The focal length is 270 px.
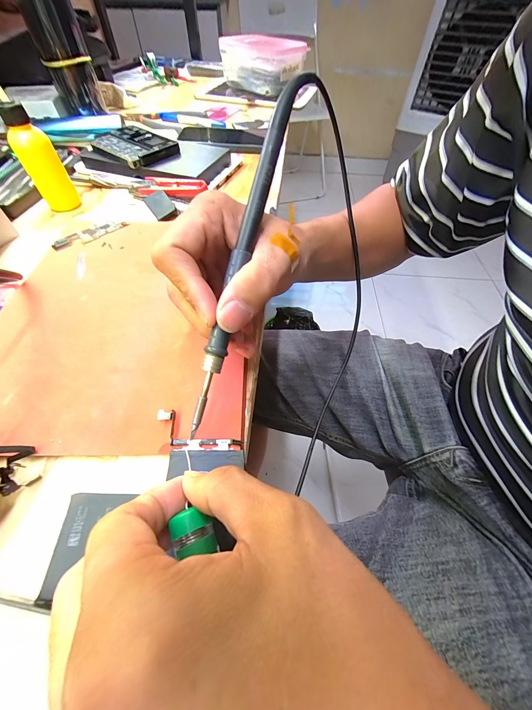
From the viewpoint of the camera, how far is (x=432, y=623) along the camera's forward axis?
20.5 cm

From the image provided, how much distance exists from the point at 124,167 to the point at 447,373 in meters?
0.500

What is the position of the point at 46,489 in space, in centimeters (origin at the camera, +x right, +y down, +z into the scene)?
(-12.1, 7.4, 14.9)

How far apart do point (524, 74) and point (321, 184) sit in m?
2.100

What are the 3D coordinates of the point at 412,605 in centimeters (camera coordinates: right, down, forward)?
(11.4, 19.5, 21.2)

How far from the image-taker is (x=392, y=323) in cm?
114.8

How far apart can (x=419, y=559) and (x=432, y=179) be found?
352mm

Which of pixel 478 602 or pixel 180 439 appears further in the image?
pixel 478 602

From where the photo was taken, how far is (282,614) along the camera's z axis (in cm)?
6.2

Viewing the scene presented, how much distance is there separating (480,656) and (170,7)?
188.7 centimetres

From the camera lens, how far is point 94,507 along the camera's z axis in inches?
5.53

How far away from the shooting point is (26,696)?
10.8 centimetres

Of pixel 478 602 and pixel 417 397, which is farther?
pixel 417 397

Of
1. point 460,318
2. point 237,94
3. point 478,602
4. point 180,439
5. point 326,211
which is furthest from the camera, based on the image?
point 326,211

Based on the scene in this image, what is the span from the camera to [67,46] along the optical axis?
444 millimetres

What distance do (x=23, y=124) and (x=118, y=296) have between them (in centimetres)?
19.8

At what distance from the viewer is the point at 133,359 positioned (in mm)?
193

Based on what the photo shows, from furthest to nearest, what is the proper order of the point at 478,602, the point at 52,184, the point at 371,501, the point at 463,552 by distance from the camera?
the point at 371,501
the point at 52,184
the point at 463,552
the point at 478,602

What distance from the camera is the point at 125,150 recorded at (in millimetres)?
347

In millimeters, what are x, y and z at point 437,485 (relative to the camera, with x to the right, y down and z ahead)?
(199, 151, 316)

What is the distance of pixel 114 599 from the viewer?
2.35 inches

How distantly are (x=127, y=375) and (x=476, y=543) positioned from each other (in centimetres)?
34.2

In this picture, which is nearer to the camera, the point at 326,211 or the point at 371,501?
the point at 371,501
